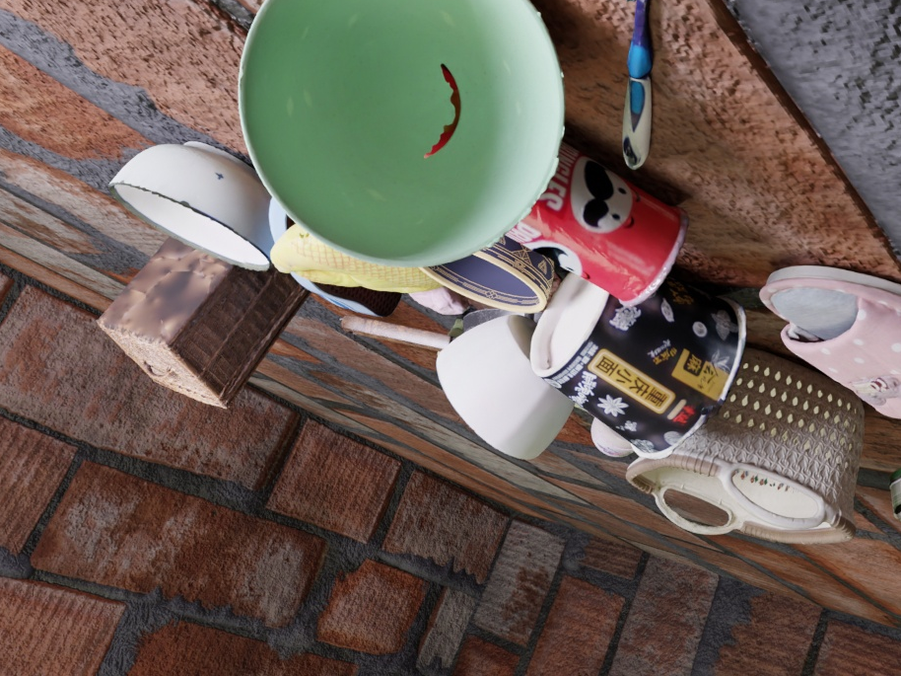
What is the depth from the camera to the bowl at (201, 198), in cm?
84.0
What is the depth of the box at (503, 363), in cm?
101.7
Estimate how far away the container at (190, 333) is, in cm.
96.0
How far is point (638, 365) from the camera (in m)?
0.610
